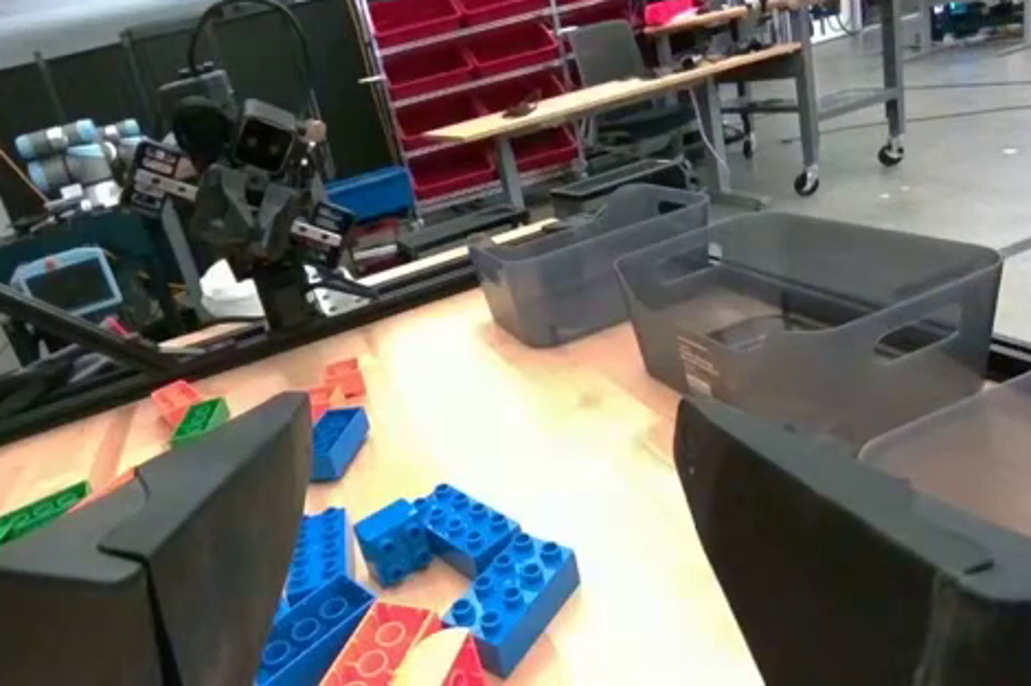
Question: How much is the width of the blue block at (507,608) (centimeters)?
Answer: It measures about 3.4 cm.

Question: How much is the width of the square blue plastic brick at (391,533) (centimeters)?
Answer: It measures about 3.3 cm.

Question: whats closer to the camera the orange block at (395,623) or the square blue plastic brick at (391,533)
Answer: I'd say the orange block.

